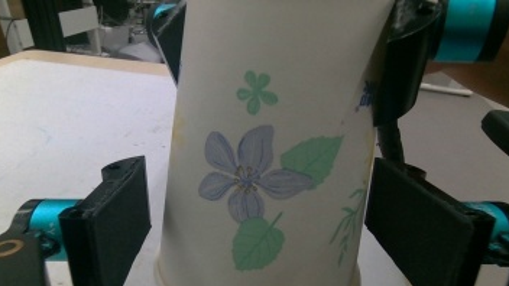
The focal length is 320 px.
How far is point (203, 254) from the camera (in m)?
0.082
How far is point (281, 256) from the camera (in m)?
0.078
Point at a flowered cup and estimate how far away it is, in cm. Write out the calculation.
Position in the image: (258, 276)
Edges: (171, 154), (369, 177)
Size in the image = √((369 - 171)² + (177 - 154)²) = 199 px
Actual size ≈ 5.3 cm
Distance = focal length × actual size / size in the image = 320 × 5.3 / 199 = 8.5 cm
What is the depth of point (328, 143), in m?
0.072
